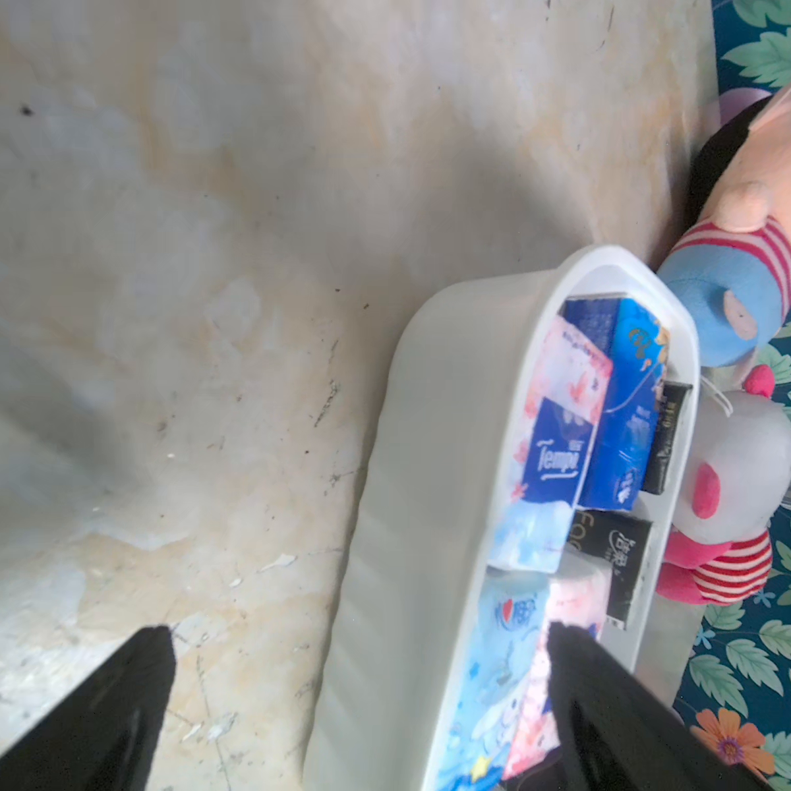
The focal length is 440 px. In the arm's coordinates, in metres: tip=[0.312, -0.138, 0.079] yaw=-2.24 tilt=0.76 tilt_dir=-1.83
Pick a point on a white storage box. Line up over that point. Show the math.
White storage box: at (470, 341)
Spot straight below the gripper: (240, 535)
Error right in the picture ~ 0.055 m
Error up in the picture ~ 0.058 m
Picture right, in the arm's axes = (cos(yaw), sin(yaw)) = (cos(-2.24), sin(-2.24)) = (-0.620, -0.784)
Picture up, in the arm's axes = (-sin(yaw), cos(yaw)) = (0.784, -0.620)
Move = error right * picture right + error up * picture up = 0.055 * (-0.620, -0.784) + 0.058 * (0.784, -0.620) = (0.011, -0.079) m
Goal = tip + move = (0.312, -0.138) + (0.011, -0.079) = (0.323, -0.217) m
Distance to move = sqrt(0.011**2 + (-0.079)**2) = 0.080 m
Lined up before moving (within 0.02 m)? 0.080 >= 0.02, so no
